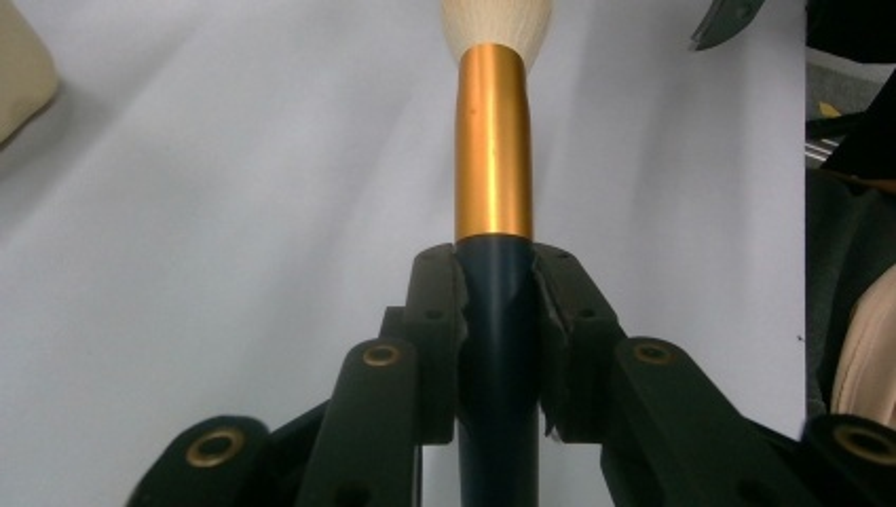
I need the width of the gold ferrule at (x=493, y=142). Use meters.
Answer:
0.014 m
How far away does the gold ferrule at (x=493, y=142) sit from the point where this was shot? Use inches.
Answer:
3.4 in
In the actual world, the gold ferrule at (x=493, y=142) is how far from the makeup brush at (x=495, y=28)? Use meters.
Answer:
0.024 m
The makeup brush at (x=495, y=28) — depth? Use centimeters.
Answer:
9.1 cm
